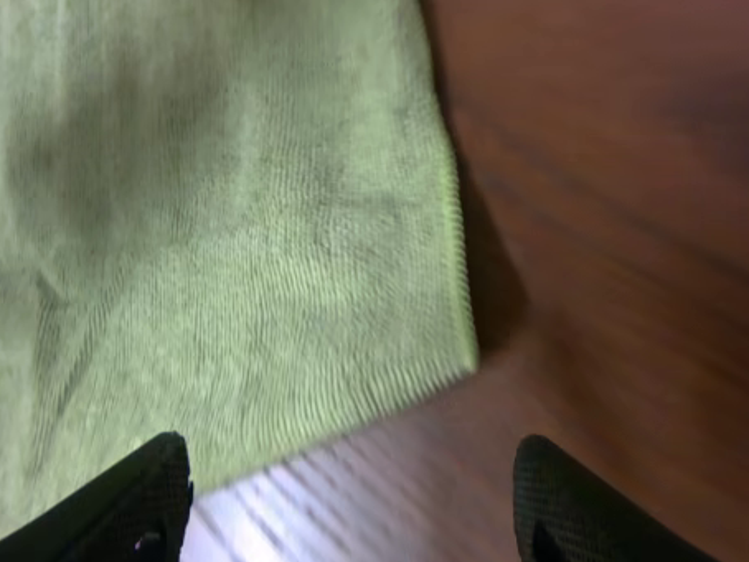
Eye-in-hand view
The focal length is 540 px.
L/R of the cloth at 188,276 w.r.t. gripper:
left
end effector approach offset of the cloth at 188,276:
11.3 centimetres
